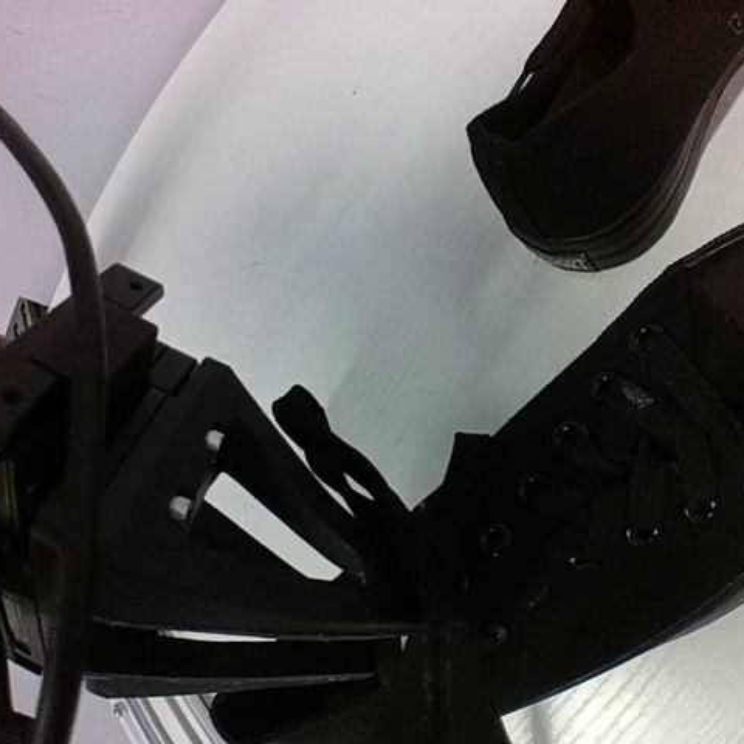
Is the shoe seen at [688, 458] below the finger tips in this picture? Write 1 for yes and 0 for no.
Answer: 0
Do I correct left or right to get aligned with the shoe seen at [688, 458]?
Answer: Right
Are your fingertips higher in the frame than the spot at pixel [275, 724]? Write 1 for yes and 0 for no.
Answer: 1
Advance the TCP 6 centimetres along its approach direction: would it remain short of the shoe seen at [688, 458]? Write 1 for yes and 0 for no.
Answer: 0
